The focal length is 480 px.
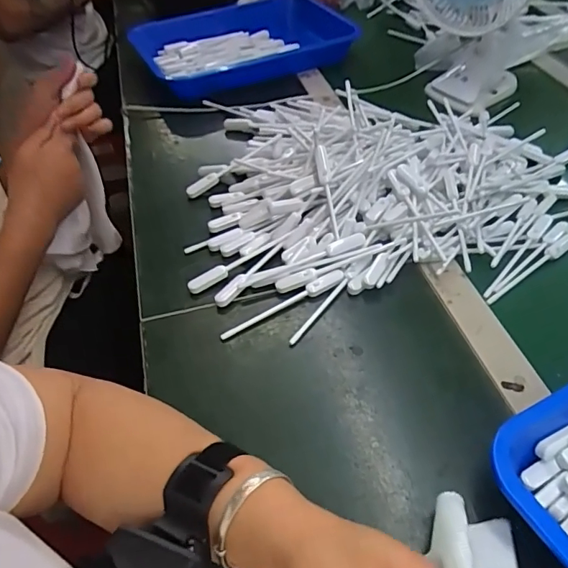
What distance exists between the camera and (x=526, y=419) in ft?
1.088

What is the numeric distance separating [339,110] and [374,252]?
11.90 inches

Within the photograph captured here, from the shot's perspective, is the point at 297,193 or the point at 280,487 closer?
the point at 280,487

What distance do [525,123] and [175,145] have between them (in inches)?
20.18

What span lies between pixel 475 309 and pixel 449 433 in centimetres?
14.5

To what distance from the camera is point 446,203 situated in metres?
0.550

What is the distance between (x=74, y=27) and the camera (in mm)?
1455

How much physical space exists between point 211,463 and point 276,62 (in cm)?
74.1

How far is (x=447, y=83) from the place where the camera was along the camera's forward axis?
31.06 inches

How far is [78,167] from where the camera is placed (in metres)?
0.636

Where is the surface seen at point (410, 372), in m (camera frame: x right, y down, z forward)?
(0.114, 0.081, 0.421)

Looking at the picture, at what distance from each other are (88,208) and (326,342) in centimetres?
40.0

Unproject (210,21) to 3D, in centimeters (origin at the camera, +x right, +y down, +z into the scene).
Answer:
(-13.8, -49.2, 99.2)

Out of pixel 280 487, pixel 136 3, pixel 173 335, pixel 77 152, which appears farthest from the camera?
pixel 136 3

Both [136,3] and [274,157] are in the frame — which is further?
[136,3]

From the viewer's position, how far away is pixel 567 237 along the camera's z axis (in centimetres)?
52.5

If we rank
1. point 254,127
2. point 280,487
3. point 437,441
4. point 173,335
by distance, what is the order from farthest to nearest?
point 254,127 > point 173,335 > point 437,441 > point 280,487

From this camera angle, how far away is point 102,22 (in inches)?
61.62

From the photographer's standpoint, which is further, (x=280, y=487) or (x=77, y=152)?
(x=77, y=152)

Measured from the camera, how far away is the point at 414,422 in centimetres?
38.4

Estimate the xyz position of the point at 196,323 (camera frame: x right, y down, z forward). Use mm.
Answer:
(-86, 42, 479)

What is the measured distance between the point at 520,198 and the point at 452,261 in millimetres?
133

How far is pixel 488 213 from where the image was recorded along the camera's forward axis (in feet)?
1.759
